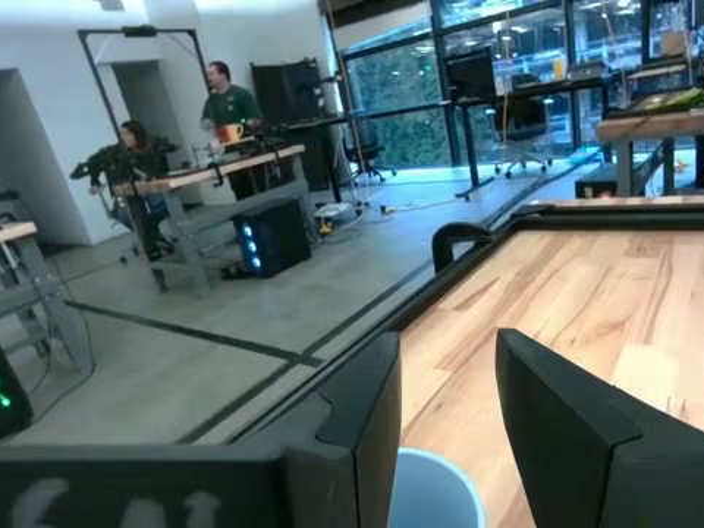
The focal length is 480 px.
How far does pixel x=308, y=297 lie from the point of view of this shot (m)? 3.09
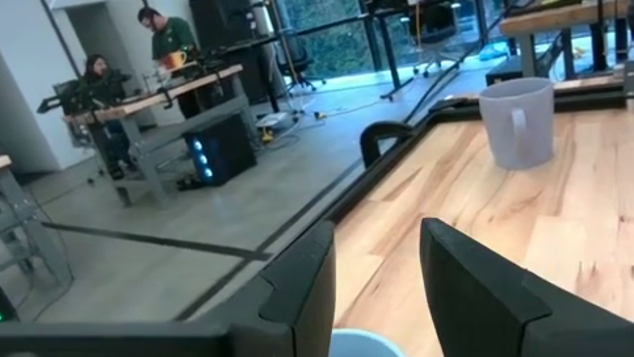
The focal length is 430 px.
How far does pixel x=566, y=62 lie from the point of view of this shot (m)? 2.10
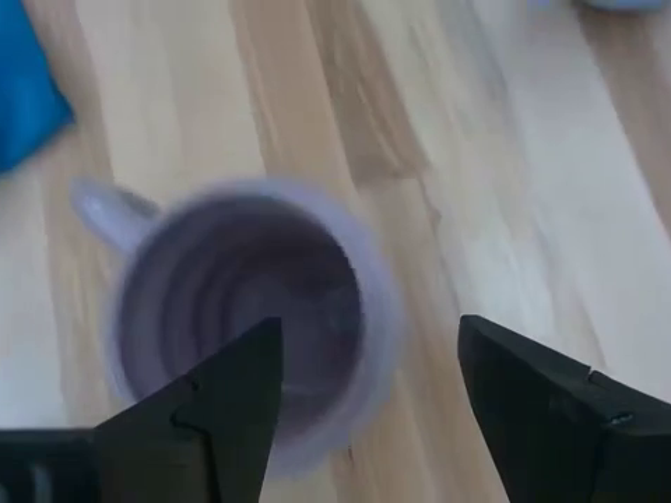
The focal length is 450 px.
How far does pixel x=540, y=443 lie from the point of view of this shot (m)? 0.07
